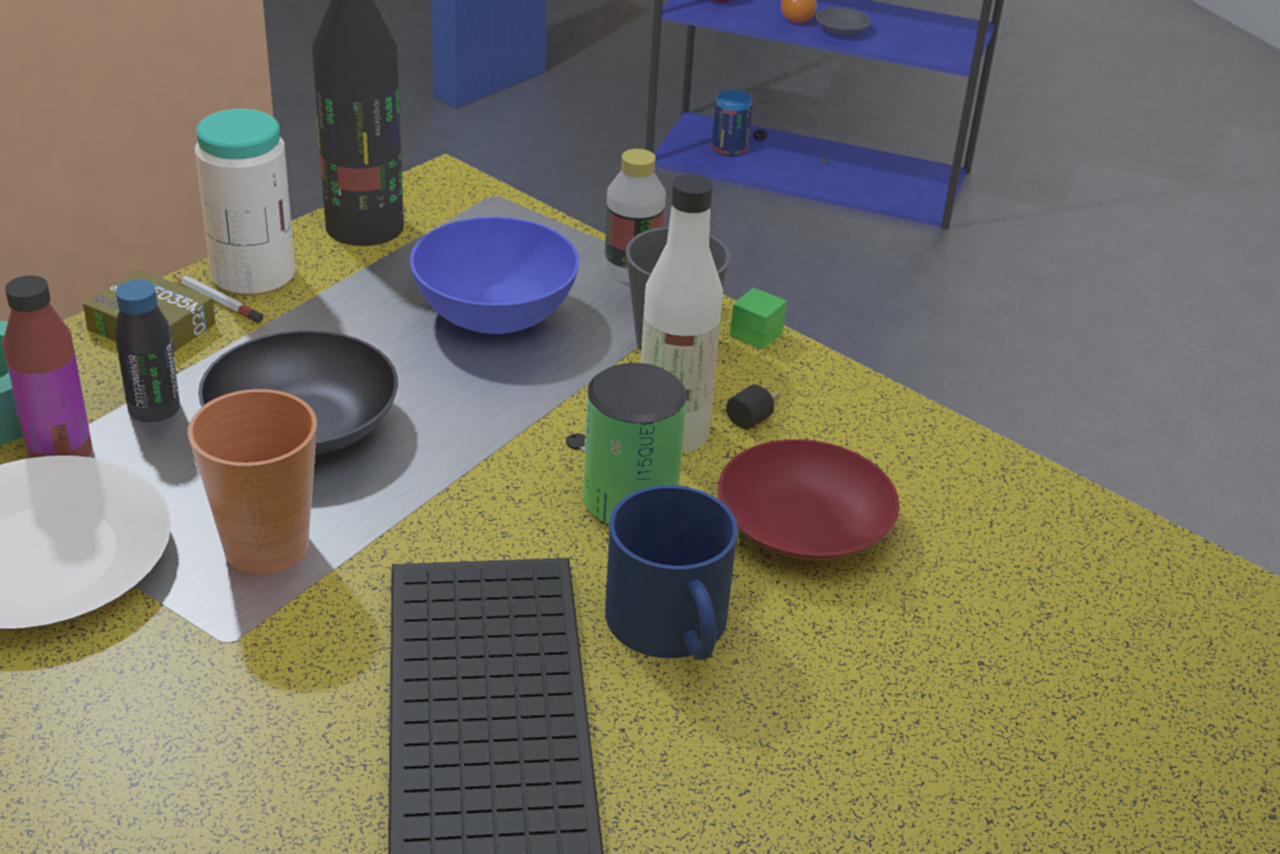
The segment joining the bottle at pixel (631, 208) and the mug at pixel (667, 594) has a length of 1.6 feet.
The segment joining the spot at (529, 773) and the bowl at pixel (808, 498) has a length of 1.2 feet.
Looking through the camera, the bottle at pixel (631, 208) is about 4.9 feet away.
